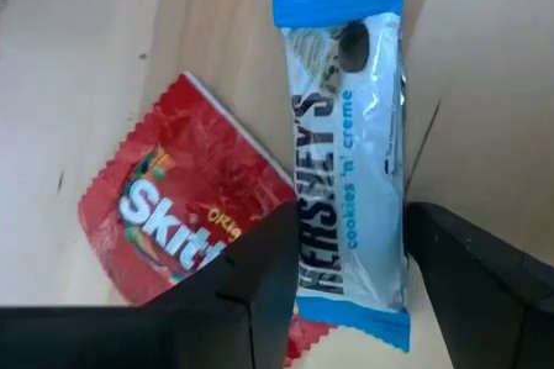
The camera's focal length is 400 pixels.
1. If the gripper's shell got scuffed by the red candy pack, which side, right or left in the camera's view, would the scuff most likely be on?
left
2. Should I tell a person facing the camera to turn to their left from the red candy pack to find the blue-and-silver candy bar?
yes
3. If the robot collected items in top-down order as shown in the photo, which of the blue-and-silver candy bar or the red candy pack would be collected later?
the red candy pack
